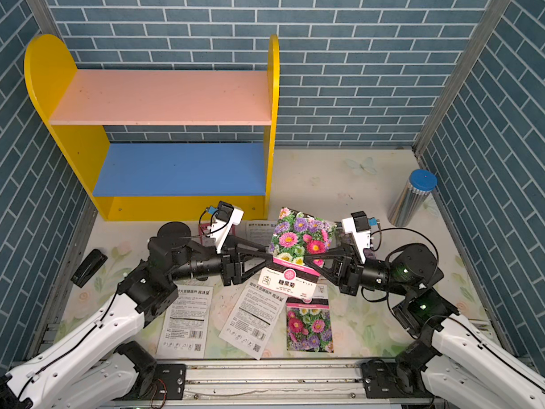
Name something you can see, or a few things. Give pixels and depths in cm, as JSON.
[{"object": "steel bottle blue cap", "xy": [414, 193], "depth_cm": 90.1}]
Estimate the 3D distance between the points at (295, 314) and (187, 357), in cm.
28.6
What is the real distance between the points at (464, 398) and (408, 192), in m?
0.49
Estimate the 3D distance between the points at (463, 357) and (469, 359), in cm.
1.1
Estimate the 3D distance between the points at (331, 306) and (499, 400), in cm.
38.6
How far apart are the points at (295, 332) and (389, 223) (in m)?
0.45
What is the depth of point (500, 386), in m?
0.48
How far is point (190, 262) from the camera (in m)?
0.61
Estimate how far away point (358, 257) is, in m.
0.62
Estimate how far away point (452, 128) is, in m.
1.08
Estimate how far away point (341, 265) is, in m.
0.63
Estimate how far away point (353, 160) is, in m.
1.21
